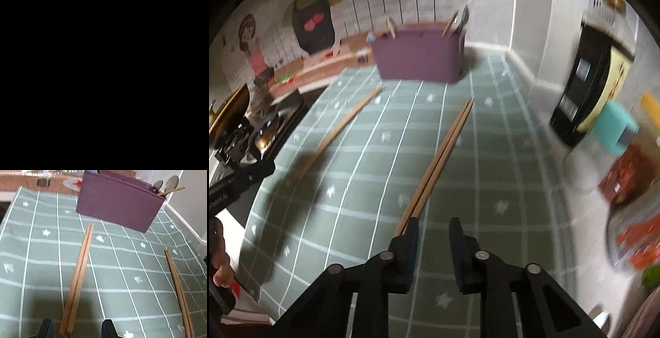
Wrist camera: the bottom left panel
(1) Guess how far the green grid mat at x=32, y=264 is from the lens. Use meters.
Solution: 0.222 meters, roughly.
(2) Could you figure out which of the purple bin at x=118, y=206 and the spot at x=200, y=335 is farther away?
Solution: It would be the purple bin at x=118, y=206.
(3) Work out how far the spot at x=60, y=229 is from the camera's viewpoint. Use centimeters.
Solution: The depth is 31.0 centimeters.
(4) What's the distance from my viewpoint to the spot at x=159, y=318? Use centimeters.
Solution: Roughly 22.4 centimeters from the viewpoint.
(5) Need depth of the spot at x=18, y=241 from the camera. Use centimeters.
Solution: It's about 24.3 centimeters away.
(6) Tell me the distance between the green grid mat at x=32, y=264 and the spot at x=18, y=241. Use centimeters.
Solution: They're about 5.4 centimeters apart.
